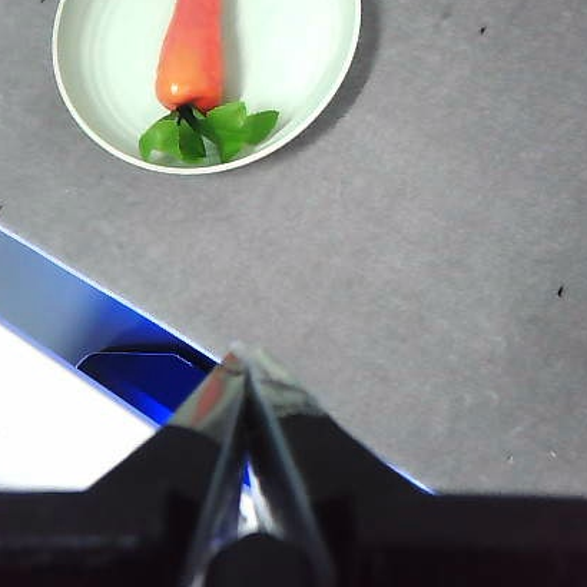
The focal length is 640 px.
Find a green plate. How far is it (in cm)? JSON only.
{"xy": [281, 30], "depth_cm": 42.0}
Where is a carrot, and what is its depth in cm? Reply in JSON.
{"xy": [191, 22], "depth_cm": 39.9}
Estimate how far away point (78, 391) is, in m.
0.385
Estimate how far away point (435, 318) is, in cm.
35.9
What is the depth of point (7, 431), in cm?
38.2
